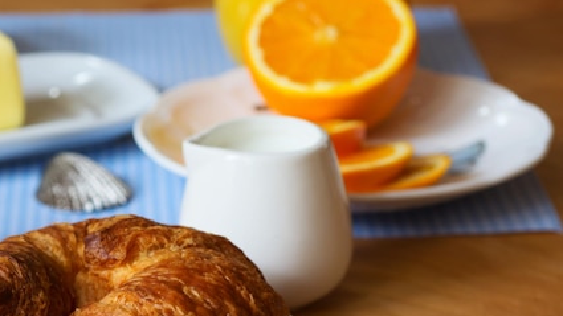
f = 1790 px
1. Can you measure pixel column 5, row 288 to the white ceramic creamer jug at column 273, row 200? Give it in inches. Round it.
6 inches
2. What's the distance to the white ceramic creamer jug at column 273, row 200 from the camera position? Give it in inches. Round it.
28 inches
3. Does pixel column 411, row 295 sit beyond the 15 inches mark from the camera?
Yep
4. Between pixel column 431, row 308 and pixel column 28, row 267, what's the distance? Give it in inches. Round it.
8 inches
